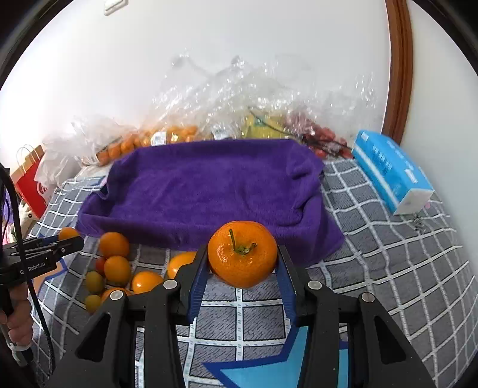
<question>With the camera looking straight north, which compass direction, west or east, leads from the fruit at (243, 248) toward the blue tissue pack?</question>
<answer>East</answer>
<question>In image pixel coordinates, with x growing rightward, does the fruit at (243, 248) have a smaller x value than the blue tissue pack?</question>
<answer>Yes</answer>
